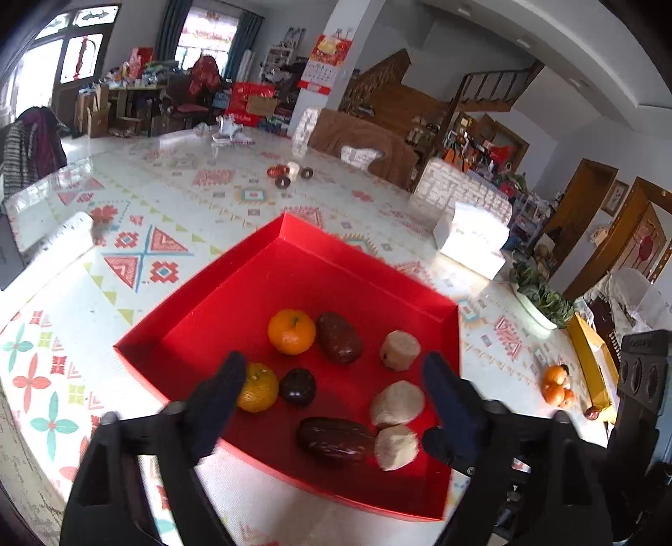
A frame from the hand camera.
Query: How much farther than point (x=317, y=366) is point (x=371, y=263) from the camera? A rough figure will do.
Result: 89 mm.
Query: How much farther than point (x=283, y=359) is point (x=287, y=262) from the camera? A rough figure will do.
Result: 87 mm.
Query: How much farther than point (x=451, y=274) is point (x=499, y=97) from the camera? A rough figure will do.
Result: 2596 mm.
Query: Along the viewing direction, how far away is the red tray near (x=293, y=235)? A rough figure will do.
Result: 303 mm.
Query: How far apart, point to point, are the red tray near (x=293, y=235) and point (x=317, y=366)? A rough figure will do.
Result: 165 mm.
